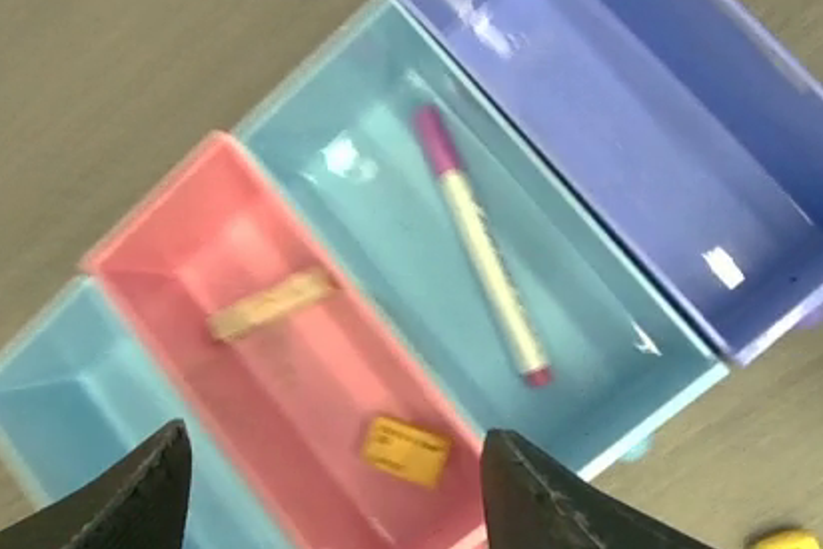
0.09 m forward along the gripper axis — would that still leave it short of the blue bin seen at (330, 136)? Return JSON.
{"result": true}
aligned with the blue bin seen at (330, 136) within 0.03 m? Return JSON.
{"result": false}
